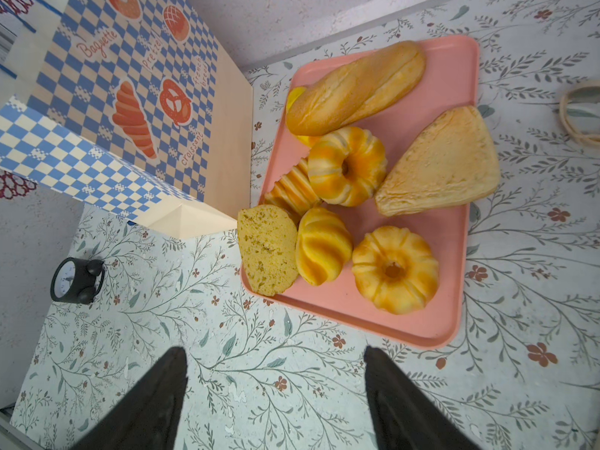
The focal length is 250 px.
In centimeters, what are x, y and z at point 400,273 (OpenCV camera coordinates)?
(10.1, 4.6, 26.9)

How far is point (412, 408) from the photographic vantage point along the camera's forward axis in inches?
2.67

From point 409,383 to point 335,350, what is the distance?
246 mm

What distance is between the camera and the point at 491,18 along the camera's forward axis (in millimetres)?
362

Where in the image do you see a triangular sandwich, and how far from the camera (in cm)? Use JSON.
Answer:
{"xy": [440, 163], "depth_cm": 27.8}

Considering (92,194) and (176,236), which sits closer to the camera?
(92,194)

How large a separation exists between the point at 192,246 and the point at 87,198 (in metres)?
0.178

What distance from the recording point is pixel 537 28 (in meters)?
0.335

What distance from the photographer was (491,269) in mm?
279

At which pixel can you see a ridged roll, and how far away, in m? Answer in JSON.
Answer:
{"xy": [323, 245], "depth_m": 0.274}

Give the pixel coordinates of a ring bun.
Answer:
(346,165)

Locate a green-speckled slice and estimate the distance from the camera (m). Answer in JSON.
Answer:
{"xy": [267, 248], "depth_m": 0.327}

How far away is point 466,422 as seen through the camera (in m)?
0.251

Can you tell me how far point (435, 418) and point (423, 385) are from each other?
24.6cm

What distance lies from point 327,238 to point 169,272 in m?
0.311

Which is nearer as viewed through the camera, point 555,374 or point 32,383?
point 555,374

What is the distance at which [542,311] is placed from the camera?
0.257 metres

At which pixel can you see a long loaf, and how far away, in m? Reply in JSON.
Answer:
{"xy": [354, 87], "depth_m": 0.319}

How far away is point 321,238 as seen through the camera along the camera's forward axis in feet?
0.906

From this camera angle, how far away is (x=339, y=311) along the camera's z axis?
313mm

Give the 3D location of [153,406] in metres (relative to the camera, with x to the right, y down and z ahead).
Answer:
(-0.042, 0.048, 0.069)
